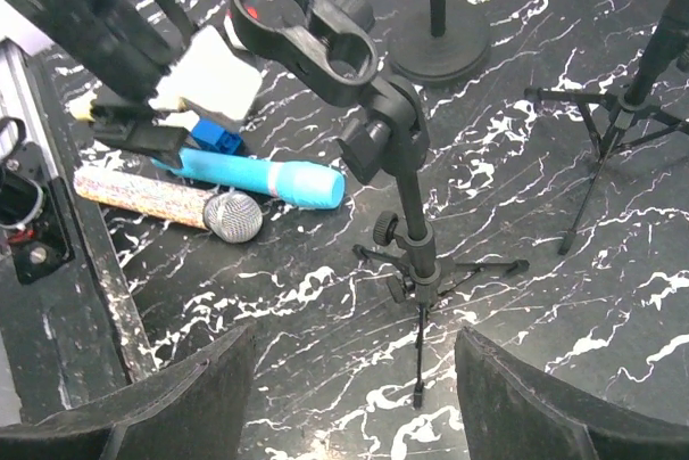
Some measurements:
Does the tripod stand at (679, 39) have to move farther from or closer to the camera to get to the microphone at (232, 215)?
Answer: Farther.
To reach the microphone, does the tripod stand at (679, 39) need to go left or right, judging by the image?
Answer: Left.
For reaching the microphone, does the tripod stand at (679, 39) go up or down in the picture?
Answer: Down.
